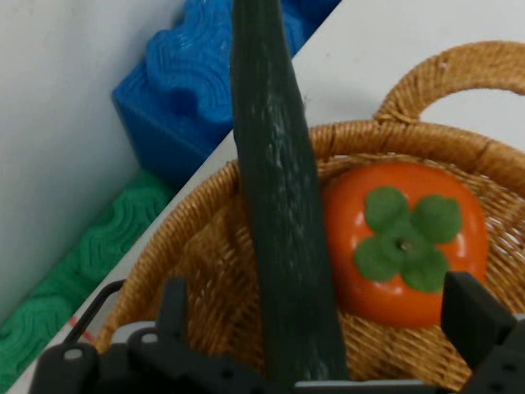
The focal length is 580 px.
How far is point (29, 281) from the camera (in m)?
0.60
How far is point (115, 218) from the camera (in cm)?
61.4
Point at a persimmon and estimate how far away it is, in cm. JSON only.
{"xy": [405, 245], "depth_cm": 27.5}
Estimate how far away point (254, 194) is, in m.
0.26
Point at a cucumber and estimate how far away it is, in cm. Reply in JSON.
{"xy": [281, 188], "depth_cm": 25.3}
